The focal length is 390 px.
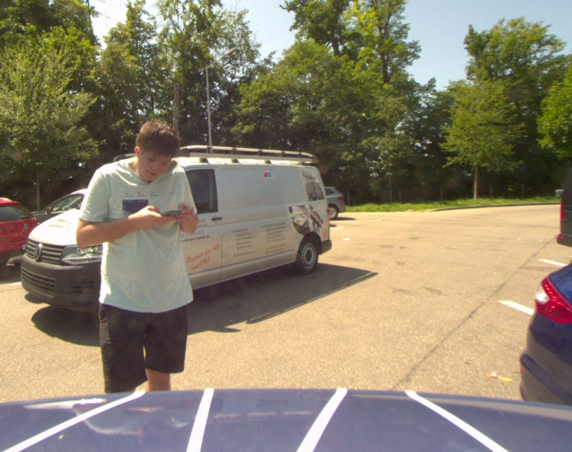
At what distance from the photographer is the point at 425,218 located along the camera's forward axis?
1942 cm

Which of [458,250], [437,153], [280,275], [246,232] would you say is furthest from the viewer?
[437,153]

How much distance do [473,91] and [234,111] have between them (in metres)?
16.2

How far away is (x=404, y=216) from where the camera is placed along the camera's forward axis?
20201 mm

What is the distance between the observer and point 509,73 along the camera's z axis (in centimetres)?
4172

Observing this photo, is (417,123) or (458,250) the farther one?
(417,123)

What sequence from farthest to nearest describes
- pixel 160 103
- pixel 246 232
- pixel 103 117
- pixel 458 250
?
1. pixel 160 103
2. pixel 103 117
3. pixel 458 250
4. pixel 246 232

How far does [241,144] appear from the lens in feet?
85.2

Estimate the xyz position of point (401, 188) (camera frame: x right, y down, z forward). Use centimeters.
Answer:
(924, -333, 3552)

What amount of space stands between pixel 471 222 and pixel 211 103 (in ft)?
63.9

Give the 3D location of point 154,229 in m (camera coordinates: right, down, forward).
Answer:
(-0.65, 0.02, 1.84)

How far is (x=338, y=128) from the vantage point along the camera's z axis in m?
28.5

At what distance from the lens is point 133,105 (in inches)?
905

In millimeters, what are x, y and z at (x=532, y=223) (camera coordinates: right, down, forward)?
(8866, -191, 16816)

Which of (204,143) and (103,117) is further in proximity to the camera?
(204,143)

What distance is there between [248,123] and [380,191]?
14.5 metres

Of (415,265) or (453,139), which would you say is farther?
(453,139)

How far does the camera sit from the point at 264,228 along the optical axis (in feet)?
19.2

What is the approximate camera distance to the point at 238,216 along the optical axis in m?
5.45

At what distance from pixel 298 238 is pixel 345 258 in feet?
9.47

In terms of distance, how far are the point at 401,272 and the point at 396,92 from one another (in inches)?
1215

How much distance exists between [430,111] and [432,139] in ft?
16.8

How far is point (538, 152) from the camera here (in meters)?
43.4
